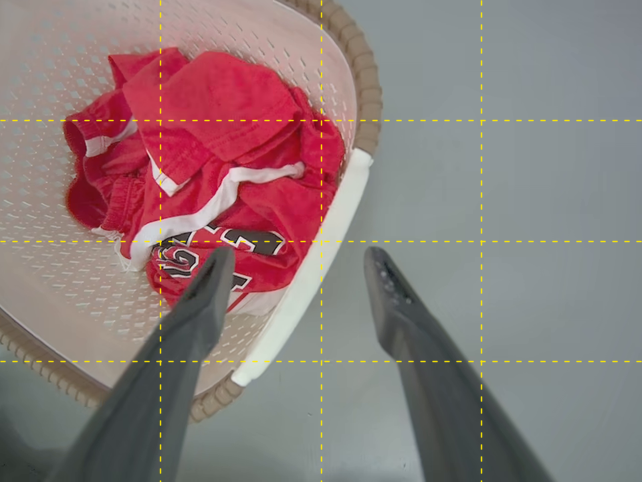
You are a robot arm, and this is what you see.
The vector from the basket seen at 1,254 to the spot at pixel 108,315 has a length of 93 millimetres.
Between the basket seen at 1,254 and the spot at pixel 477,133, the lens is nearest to the basket seen at 1,254.
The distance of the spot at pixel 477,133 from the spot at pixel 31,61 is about 381 millimetres.
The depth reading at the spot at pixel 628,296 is 278 millimetres.
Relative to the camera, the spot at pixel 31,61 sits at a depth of 237 millimetres.
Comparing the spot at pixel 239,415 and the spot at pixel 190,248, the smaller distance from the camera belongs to the spot at pixel 190,248.
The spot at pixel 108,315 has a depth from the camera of 223 millimetres.
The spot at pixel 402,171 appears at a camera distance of 303 millimetres.
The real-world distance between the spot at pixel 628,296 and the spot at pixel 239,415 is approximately 352 millimetres.
